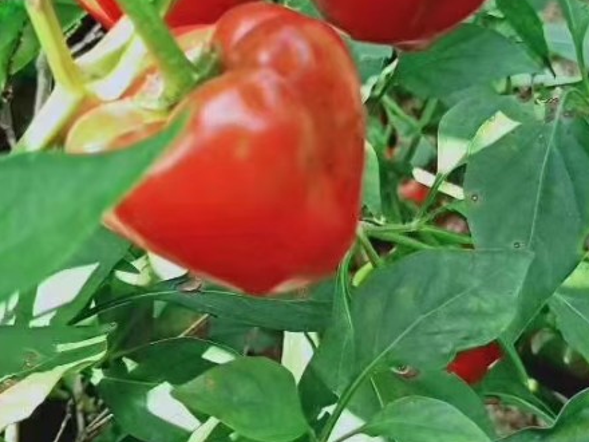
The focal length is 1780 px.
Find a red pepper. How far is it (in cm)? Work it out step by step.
Position in the image: (248, 156)
Opposite edges: (184, 265), (325, 24)
Size in pixels = √((325 − 184)² + (265 − 24)²) = 279 px
Actual size ≈ 5.8 cm
Depth = focal length × actual size / size in pixels = 1780 × 5.8 / 279 = 37.0 cm
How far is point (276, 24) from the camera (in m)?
0.382
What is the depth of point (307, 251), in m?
0.382
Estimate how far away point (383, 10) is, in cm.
45.6
